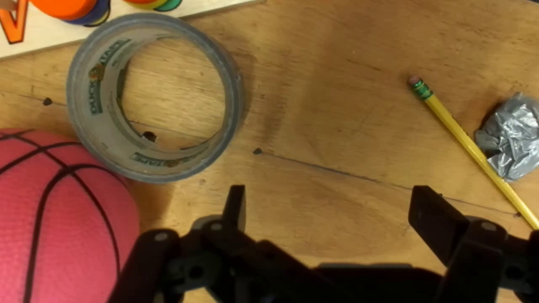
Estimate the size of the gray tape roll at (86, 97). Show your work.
Actual size ≈ 8.9 cm
Edges: (107, 166), (197, 30)
Size in pixels = √((197 - 107)² + (166 - 30)²) = 163 px
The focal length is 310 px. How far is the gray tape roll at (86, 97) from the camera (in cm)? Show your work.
Depth = focal length · actual size / size in pixels = 310 · 8.9 / 163 = 16.9 cm
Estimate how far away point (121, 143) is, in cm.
18.8
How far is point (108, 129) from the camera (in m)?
0.184
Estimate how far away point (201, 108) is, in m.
0.212
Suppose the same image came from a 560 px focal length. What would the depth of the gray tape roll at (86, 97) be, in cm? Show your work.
Depth = focal length · actual size / size in pixels = 560 · 8.9 / 163 = 30.6 cm
